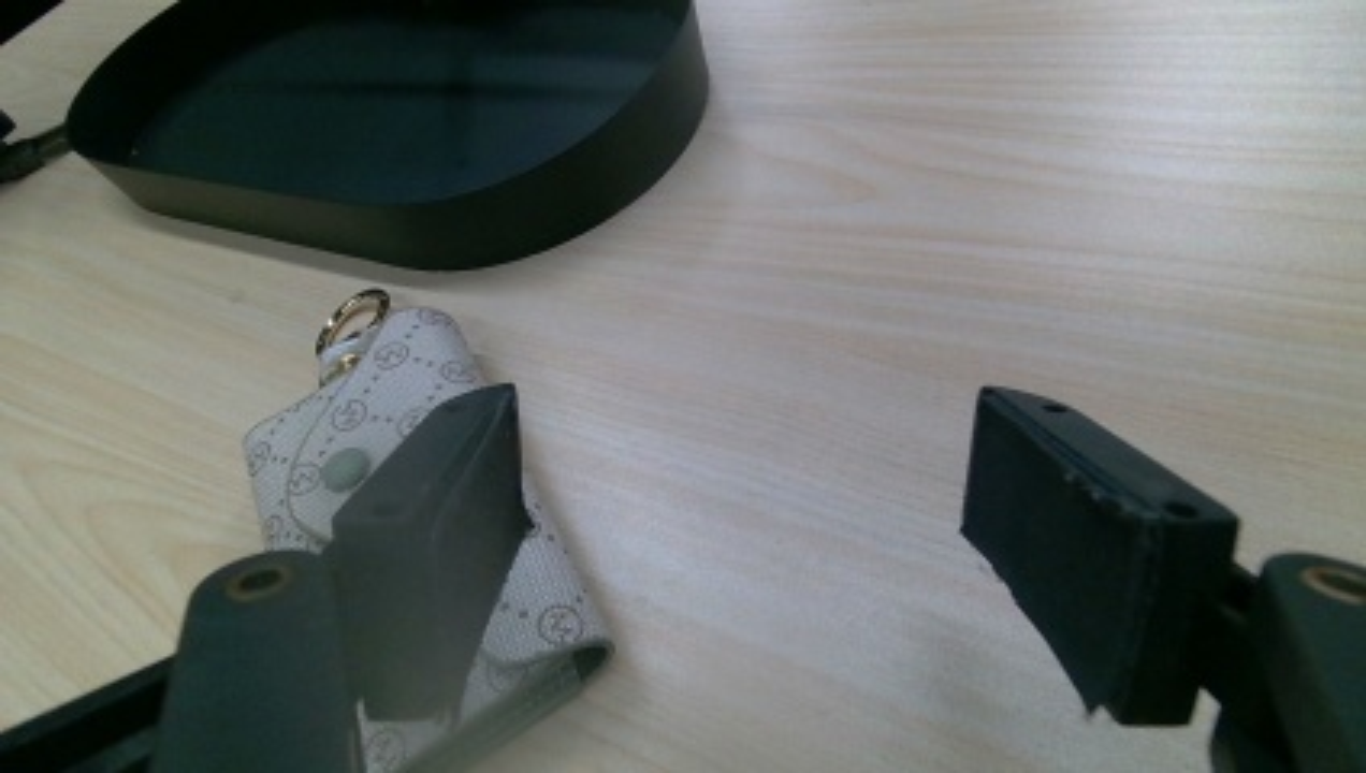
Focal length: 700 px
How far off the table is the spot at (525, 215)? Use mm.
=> Approximately 16 mm.
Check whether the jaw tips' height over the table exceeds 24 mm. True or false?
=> True.
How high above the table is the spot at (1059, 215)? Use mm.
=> Approximately 0 mm.
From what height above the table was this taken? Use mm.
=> Approximately 148 mm.
